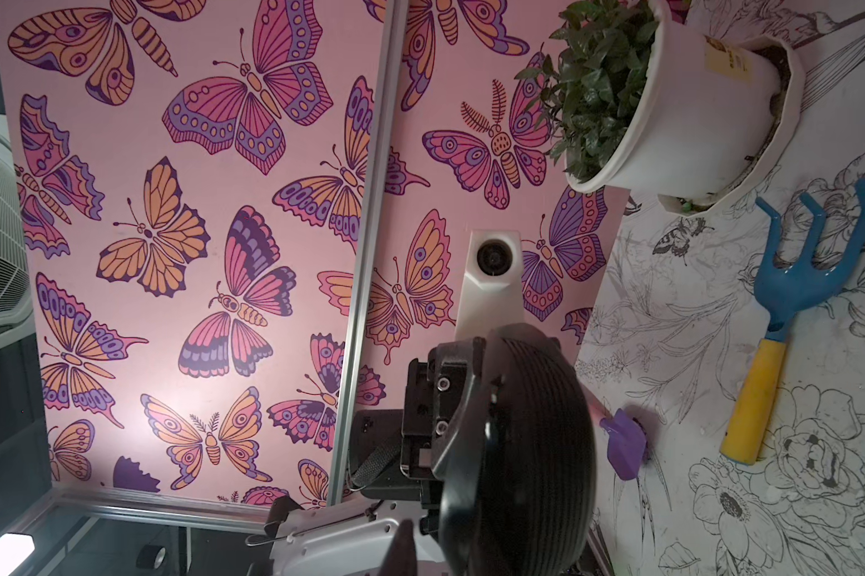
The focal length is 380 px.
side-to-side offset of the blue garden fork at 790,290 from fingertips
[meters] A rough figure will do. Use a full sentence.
The horizontal offset in the image from the tool tip to the blue garden fork at 790,290 is 0.29 meters to the right.
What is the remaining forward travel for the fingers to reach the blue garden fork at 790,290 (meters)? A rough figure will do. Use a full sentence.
Depth-wise, along the approach, the blue garden fork at 790,290 lies in front of the fingers by 0.23 meters.
